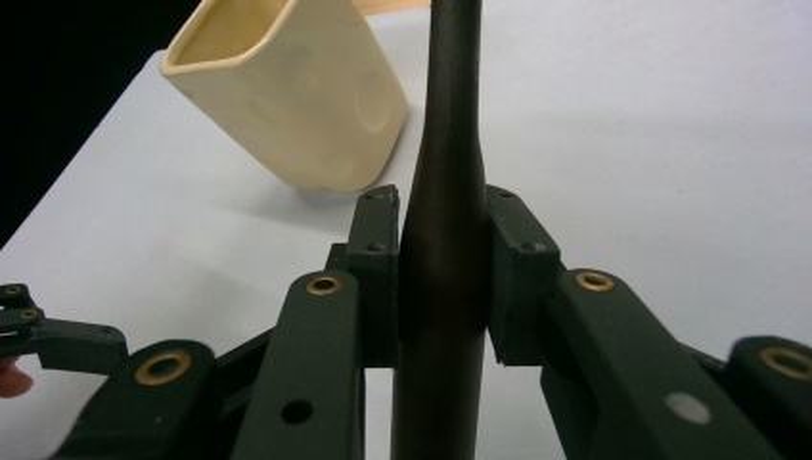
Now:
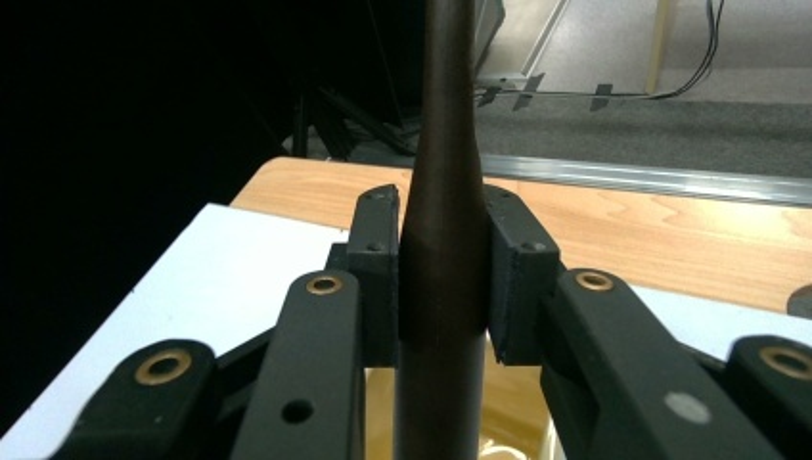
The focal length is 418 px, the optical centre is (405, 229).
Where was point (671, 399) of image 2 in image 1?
on the gripper
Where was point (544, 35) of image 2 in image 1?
out of view
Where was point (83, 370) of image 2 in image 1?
[66, 182]
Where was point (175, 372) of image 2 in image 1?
on the gripper
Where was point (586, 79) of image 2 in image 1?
out of view
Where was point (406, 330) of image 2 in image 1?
on the gripper
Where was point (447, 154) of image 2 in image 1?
moved
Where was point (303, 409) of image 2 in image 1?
on the gripper
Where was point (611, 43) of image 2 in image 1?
out of view
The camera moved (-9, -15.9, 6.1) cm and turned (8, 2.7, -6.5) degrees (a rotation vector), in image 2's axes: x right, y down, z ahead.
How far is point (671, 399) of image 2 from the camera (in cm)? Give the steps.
Same point in image 1: it moves with the camera, so can't triangulate
Depth by eye ~ 5.0 cm
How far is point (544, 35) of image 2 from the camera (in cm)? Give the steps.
Same point in image 1: out of view, so can't triangulate
Depth by eye ~ 172.0 cm
